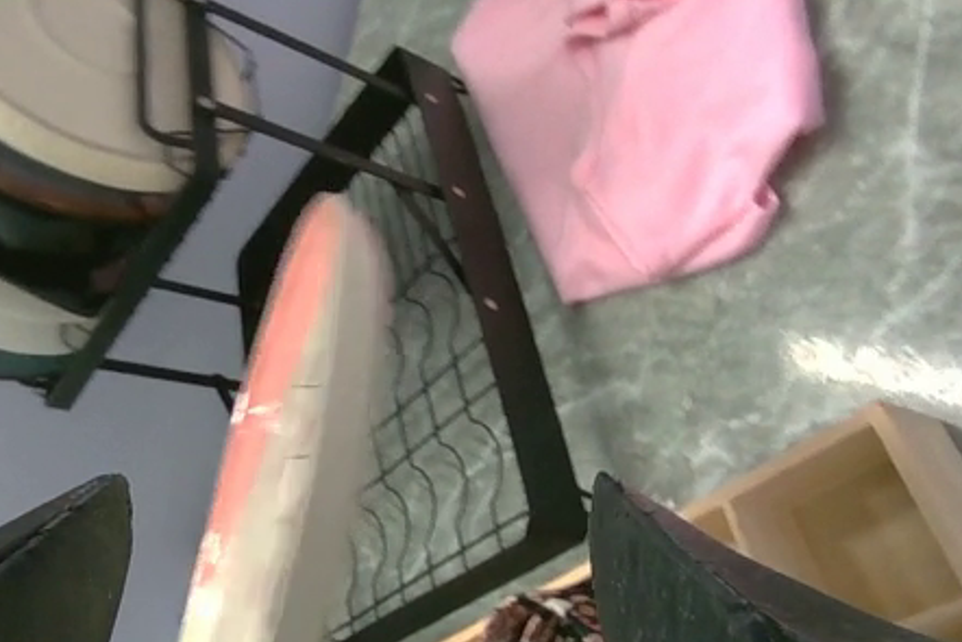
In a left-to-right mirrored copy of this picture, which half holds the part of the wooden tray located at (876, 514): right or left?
left
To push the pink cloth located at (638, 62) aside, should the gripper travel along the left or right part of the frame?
right
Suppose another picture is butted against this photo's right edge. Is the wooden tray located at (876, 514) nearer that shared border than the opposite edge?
yes
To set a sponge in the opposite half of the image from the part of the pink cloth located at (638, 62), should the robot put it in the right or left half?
left
